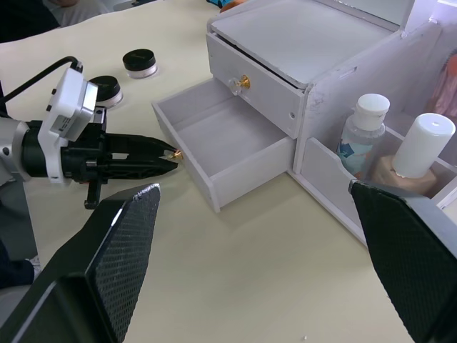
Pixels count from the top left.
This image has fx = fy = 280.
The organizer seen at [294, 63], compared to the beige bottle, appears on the left side in the image.
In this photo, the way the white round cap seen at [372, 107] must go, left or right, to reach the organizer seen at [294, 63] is left.
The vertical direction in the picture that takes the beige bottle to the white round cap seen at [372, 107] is up.
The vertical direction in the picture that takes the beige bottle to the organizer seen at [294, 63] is up.
